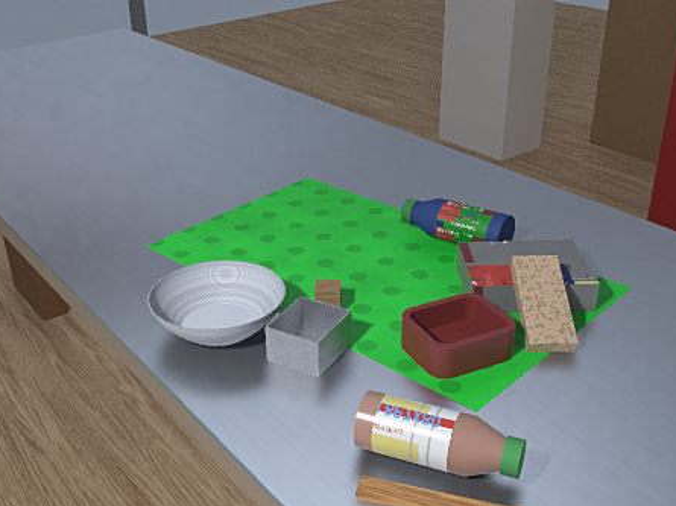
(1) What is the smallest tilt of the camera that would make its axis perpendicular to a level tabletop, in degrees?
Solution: around 63°
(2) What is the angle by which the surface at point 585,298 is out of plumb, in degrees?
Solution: around 0°
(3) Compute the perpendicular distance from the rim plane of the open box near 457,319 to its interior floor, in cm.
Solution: around 2.6 centimeters
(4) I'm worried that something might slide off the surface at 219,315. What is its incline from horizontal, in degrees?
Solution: around 0°
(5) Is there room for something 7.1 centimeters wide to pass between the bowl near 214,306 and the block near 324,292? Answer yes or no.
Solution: no
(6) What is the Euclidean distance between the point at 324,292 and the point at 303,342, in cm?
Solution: around 10.7 centimeters
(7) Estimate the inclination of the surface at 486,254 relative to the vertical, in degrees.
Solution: around 90°
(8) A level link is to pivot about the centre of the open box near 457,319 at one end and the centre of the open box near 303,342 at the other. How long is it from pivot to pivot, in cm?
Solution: around 14.1 centimeters
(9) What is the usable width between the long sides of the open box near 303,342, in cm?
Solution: around 5.4 centimeters
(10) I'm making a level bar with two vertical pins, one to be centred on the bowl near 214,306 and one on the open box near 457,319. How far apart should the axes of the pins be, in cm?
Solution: around 23.7 centimeters
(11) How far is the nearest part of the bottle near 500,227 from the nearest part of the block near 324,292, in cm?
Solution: around 16.9 centimeters
